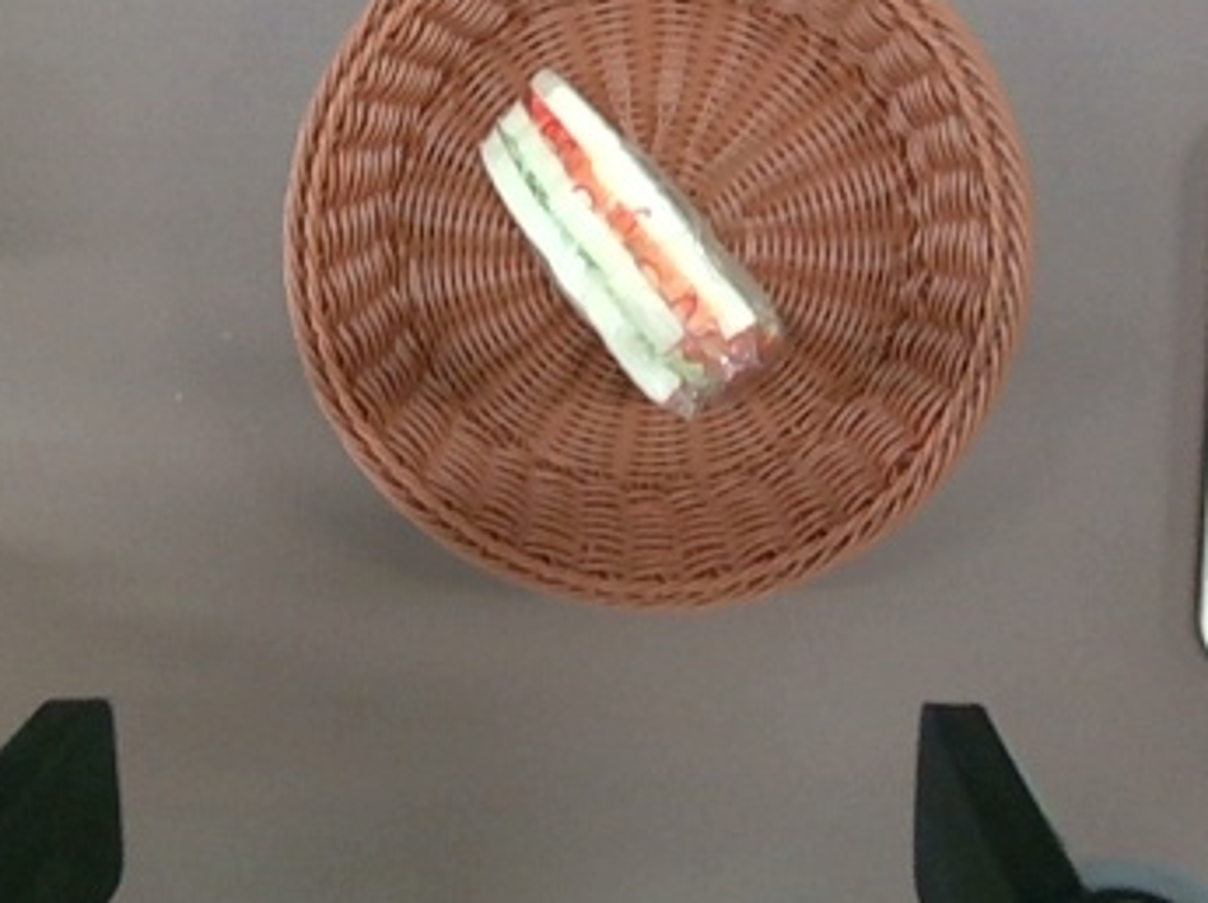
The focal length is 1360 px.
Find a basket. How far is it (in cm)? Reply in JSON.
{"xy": [411, 341], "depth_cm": 58.3}
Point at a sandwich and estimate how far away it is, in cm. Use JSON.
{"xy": [621, 239], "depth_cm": 49.0}
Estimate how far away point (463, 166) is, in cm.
57.5
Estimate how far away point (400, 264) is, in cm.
57.9
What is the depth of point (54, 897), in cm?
13.2
